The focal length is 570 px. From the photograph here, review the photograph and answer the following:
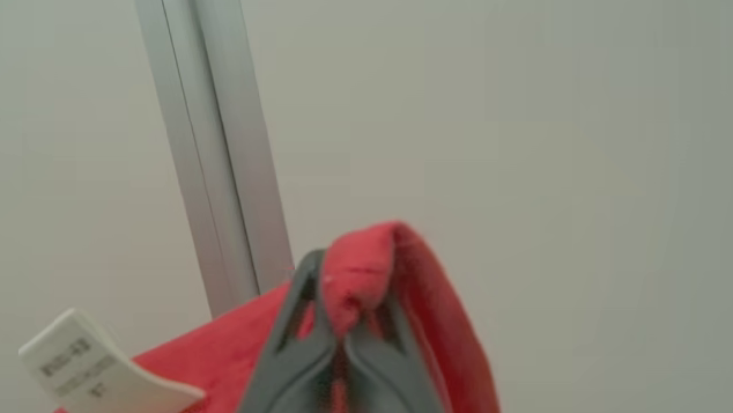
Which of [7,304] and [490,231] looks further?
[7,304]

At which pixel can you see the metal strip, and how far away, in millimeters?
[194, 57], 363 millimeters

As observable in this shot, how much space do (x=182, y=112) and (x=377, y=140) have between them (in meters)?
0.131

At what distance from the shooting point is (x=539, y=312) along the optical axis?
1.192 ft

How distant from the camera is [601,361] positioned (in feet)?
1.196

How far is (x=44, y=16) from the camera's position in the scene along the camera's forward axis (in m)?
0.363

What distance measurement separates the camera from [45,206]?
0.386 meters

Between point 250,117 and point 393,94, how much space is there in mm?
92

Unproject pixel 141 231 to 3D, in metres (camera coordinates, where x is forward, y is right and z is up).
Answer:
(0.384, -0.156, -0.017)

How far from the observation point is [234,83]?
1.175 ft

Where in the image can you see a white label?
[102,389]

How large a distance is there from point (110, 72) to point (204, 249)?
130mm

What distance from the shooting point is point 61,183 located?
0.382 m

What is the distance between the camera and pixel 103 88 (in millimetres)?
368

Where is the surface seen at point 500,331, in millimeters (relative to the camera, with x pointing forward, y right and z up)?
(368, 86, -81)

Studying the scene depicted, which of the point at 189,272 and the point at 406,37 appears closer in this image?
the point at 406,37

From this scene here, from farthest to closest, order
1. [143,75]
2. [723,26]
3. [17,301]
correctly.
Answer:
[17,301], [143,75], [723,26]

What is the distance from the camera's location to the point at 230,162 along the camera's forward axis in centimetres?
37.0

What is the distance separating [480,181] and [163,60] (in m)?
0.216
